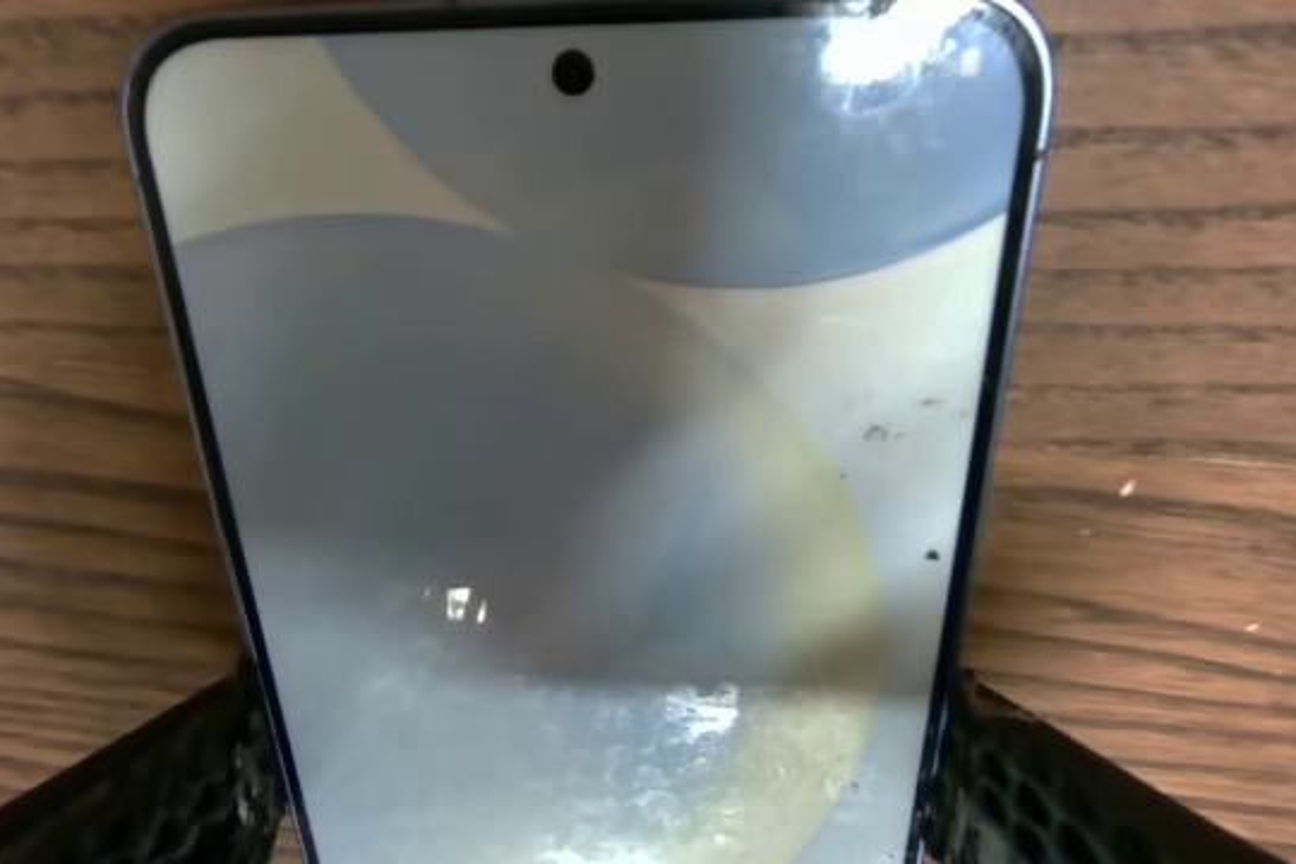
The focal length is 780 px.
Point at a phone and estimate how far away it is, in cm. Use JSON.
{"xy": [591, 250], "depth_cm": 6.9}
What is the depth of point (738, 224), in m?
0.068
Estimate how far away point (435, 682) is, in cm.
8.7
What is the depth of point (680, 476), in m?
0.077
